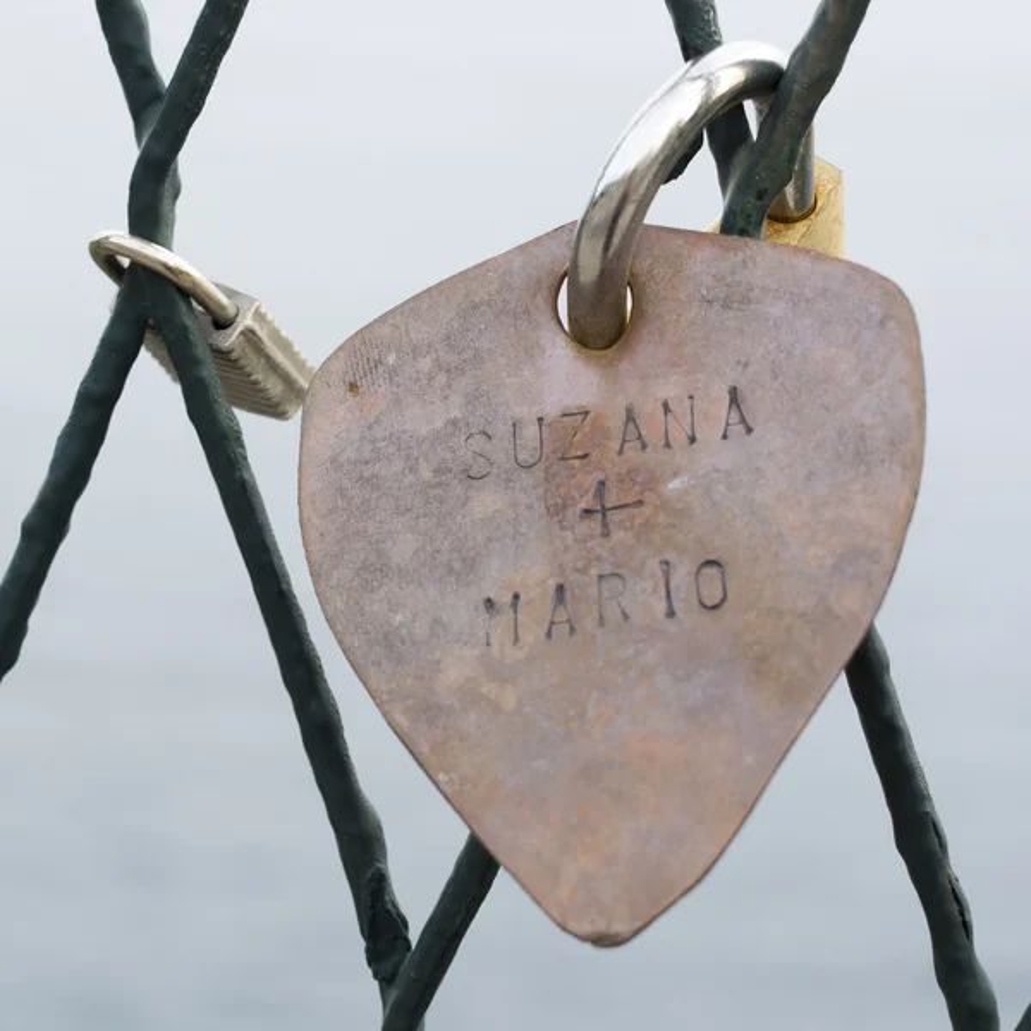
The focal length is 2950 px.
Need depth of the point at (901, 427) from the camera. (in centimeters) 21.6 centimetres
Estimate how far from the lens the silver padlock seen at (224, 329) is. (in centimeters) 28.2 centimetres
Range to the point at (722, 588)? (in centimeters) 21.7 centimetres
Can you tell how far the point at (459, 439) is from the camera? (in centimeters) 22.8 centimetres
